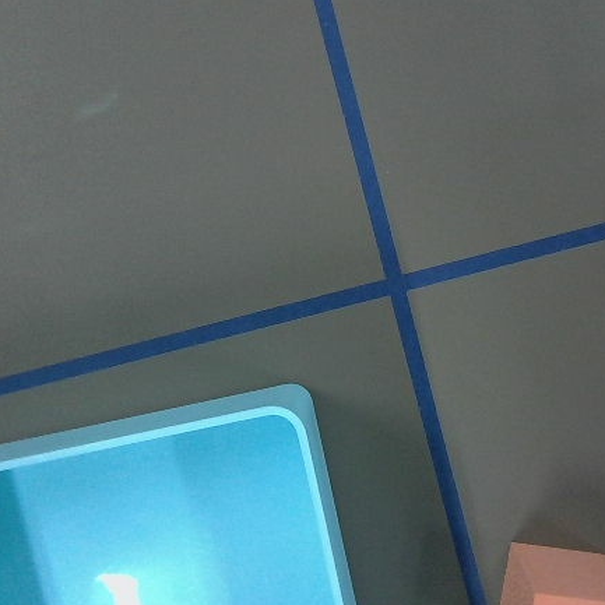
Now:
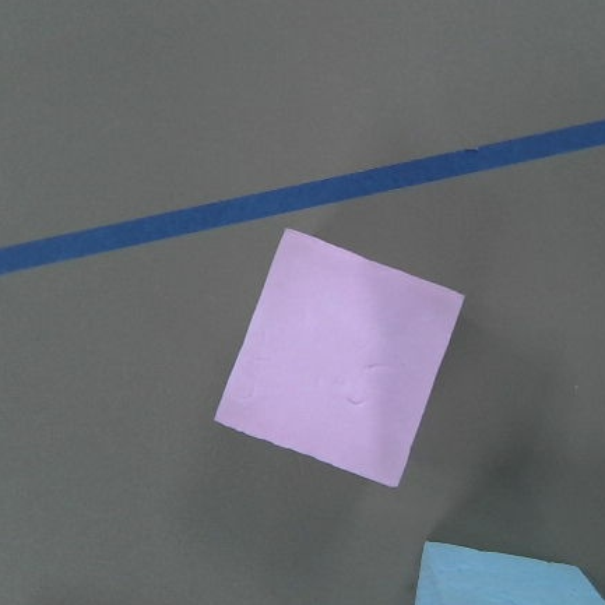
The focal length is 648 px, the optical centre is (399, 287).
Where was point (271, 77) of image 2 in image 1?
out of view
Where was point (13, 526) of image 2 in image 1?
[543, 418]
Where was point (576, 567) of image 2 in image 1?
out of view
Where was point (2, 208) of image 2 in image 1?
[527, 219]
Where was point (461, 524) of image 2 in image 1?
out of view
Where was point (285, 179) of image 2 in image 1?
out of view
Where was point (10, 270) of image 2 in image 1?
[534, 259]
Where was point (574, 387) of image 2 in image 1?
out of view
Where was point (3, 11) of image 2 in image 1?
[522, 88]
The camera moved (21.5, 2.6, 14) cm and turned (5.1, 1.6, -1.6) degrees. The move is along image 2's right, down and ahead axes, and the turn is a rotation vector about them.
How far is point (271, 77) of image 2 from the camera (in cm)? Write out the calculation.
Same point in image 1: out of view, so can't triangulate
Depth by eye ≈ 25.3 cm
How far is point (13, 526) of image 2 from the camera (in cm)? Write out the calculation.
Same point in image 1: (543, 418)
Lens distortion: small
Without the rotation = (543, 418) rotated by (-5.1, -1.6, 1.6) degrees = (523, 482)
Disparity in x = 523 - 13 = 510 px
Pixels from centre = 523 - 399 = 124 px
Depth = (focal length * move right - pixels from centre * move ahead) / disparity = (648 * 21.5 - 124 * 14) / 510 = (13932 - 1736) / 510 = 12196 / 510 = 23.9 cm
